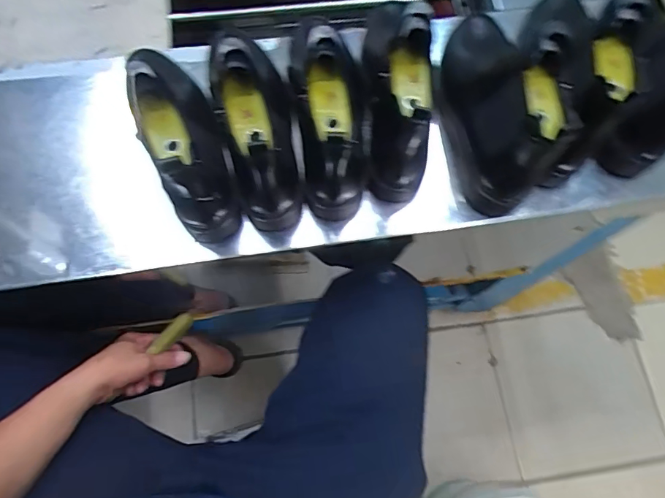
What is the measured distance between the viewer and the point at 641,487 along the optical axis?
1.111 m

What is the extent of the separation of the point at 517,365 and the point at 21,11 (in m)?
1.285

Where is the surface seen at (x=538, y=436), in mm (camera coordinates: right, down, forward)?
(517, 471, 1161)

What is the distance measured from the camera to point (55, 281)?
0.518 m

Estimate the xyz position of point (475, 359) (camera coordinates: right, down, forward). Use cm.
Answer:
(38.2, 29.6, 123.4)

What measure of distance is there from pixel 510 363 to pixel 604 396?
9.70 inches

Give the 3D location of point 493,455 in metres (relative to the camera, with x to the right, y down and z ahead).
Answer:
(0.407, 0.521, 1.166)

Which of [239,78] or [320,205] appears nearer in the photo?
[239,78]

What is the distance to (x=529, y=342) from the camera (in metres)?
1.243

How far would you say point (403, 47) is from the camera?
1.436 feet

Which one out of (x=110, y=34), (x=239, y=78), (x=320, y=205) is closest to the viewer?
(x=239, y=78)

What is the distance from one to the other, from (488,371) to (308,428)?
85.0 cm

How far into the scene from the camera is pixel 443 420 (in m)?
1.204

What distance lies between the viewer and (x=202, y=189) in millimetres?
429

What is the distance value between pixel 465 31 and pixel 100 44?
0.539 metres

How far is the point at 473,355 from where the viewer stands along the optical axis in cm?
123.7

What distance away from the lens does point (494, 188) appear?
1.688 feet

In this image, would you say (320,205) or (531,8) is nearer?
(320,205)

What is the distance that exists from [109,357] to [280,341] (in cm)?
65.4

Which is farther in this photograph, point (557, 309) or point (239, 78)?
point (557, 309)

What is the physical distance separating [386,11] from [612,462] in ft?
3.887

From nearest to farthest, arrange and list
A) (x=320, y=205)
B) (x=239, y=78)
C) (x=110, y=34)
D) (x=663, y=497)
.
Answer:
(x=239, y=78)
(x=320, y=205)
(x=110, y=34)
(x=663, y=497)

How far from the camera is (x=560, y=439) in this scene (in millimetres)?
1152
